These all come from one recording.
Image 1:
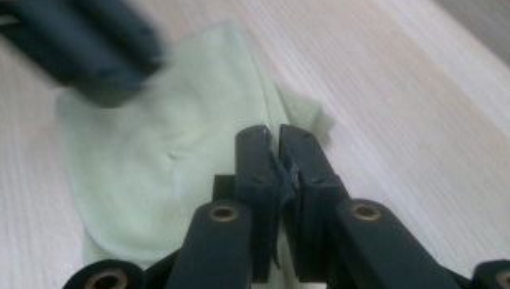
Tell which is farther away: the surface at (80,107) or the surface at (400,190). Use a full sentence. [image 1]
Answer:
Seen from the camera, of the surface at (80,107) and the surface at (400,190) the further one is the surface at (80,107).
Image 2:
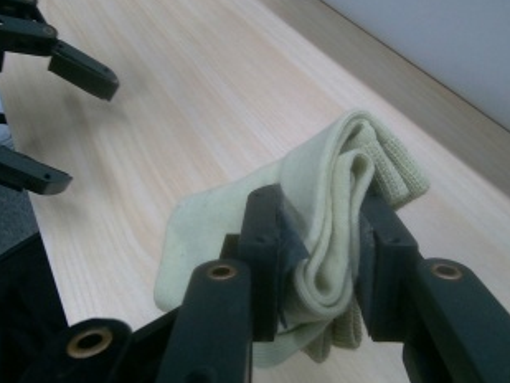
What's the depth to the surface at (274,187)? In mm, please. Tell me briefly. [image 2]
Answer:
The surface at (274,187) is at a depth of 98 mm.
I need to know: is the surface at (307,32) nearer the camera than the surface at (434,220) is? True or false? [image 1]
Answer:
false
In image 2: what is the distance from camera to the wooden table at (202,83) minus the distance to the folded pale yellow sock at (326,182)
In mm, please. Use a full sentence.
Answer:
The wooden table at (202,83) is more remote from the camera than the folded pale yellow sock at (326,182) by 167 mm.
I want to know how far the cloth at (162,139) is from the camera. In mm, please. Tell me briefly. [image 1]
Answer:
The cloth at (162,139) is at a depth of 137 mm.
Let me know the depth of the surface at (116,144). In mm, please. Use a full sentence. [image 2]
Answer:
The camera is separated from the surface at (116,144) by 244 mm.
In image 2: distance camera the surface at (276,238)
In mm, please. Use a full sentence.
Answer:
Seen from the camera, the surface at (276,238) lies at a depth of 74 mm.
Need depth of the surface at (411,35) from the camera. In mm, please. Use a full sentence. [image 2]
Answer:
The surface at (411,35) has a depth from the camera of 198 mm.
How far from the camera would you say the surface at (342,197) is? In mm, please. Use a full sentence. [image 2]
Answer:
Measured from the camera, the surface at (342,197) is 85 mm away.
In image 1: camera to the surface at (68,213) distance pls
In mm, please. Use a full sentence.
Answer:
Seen from the camera, the surface at (68,213) lies at a depth of 138 mm.
